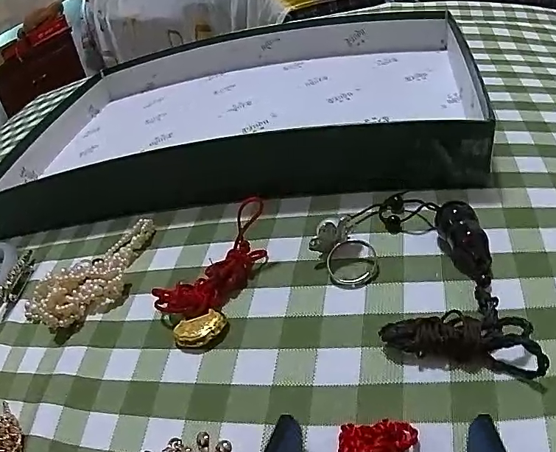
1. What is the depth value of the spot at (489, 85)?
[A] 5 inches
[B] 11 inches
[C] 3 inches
[B]
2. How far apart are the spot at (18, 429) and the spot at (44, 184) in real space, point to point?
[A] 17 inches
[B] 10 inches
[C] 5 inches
[C]
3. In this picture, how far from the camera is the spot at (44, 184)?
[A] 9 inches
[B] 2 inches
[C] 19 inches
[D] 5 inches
[A]
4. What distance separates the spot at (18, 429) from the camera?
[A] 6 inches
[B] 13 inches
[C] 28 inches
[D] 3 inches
[A]
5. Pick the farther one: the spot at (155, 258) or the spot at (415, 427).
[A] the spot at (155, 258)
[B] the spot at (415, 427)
[A]
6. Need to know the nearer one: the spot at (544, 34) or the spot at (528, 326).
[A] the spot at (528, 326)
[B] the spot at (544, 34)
[A]
